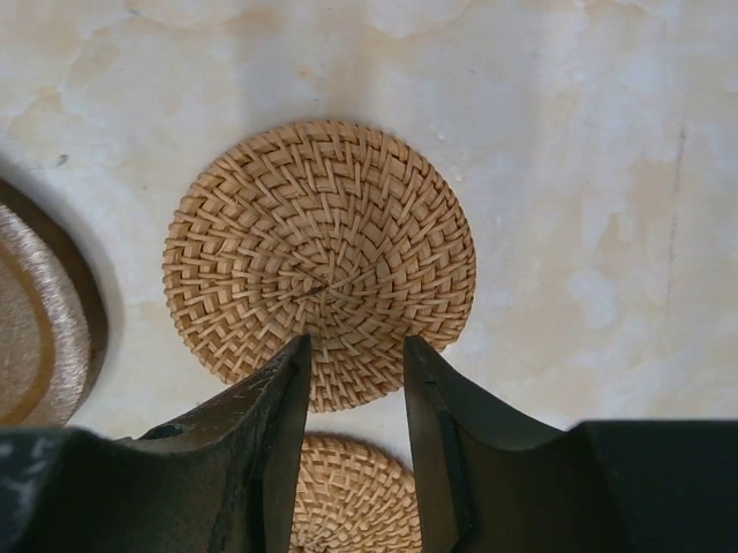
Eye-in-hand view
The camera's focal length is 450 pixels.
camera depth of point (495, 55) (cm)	13.1
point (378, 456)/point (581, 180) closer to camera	point (581, 180)
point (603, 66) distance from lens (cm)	13.5
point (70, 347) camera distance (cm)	13.9
